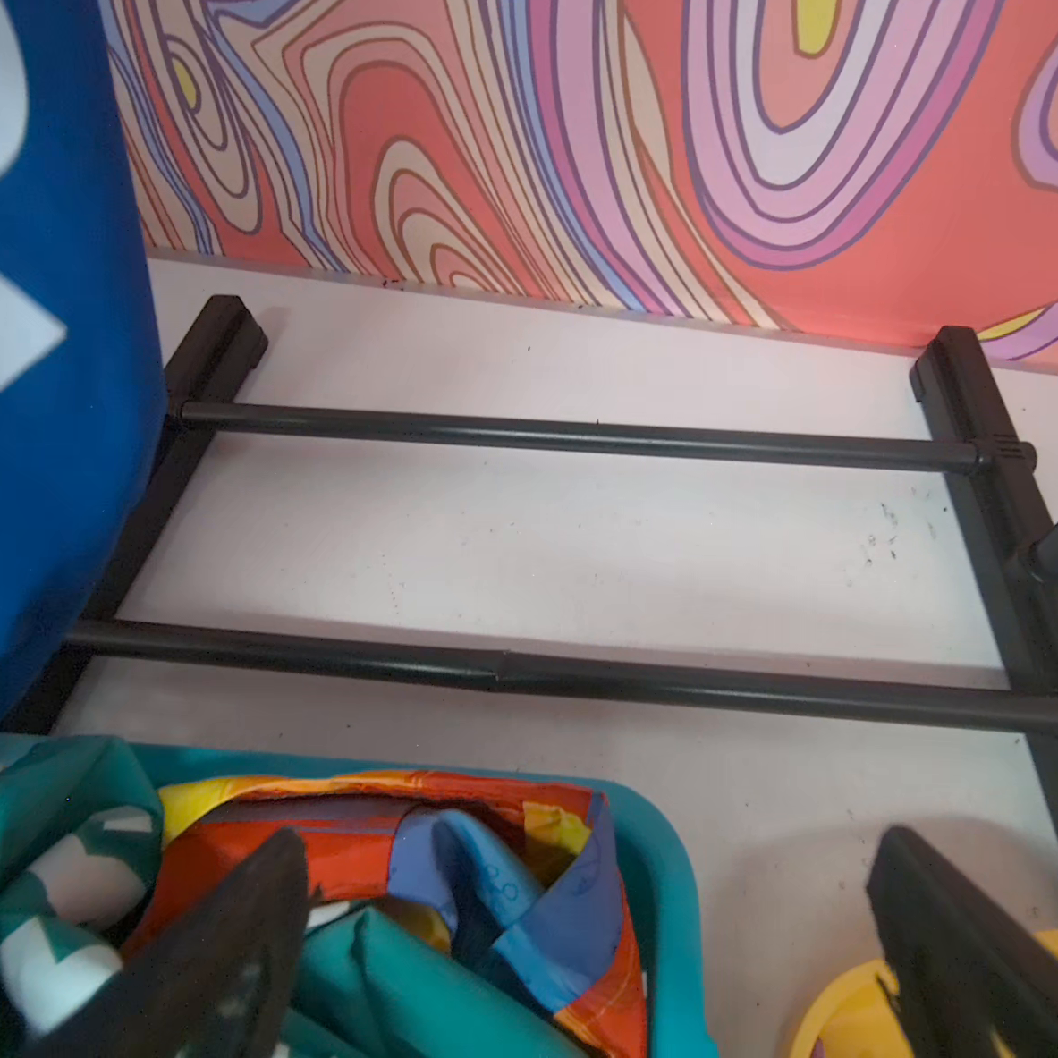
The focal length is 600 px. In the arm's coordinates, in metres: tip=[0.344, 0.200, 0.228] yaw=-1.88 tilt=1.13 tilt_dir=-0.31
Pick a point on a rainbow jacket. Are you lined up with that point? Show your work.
Rainbow jacket: at (520, 877)
Going straight down, the gripper lands at: (591, 934)
Gap right in the picture ≈ -0.023 m
Gap up in the picture ≈ 0.015 m
Picture right, in the arm's axes = (cos(yaw), sin(yaw)) = (cos(-1.88), sin(-1.88)) = (-0.304, -0.953)
Picture up, in the arm's axes = (-sin(yaw), cos(yaw)) = (0.953, -0.304)
Move = gap right * picture right + gap up * picture up = -0.023 * (-0.304, -0.953) + 0.015 * (0.953, -0.304) = (0.021, 0.017) m
New position = tip + move = (0.344, 0.200) + (0.021, 0.017) = (0.365, 0.217) m
Distance to move = sqrt(0.021^2 + 0.017^2) = 0.027 m
Lined up (within 0.02 m)? 0.027 >= 0.02, so no
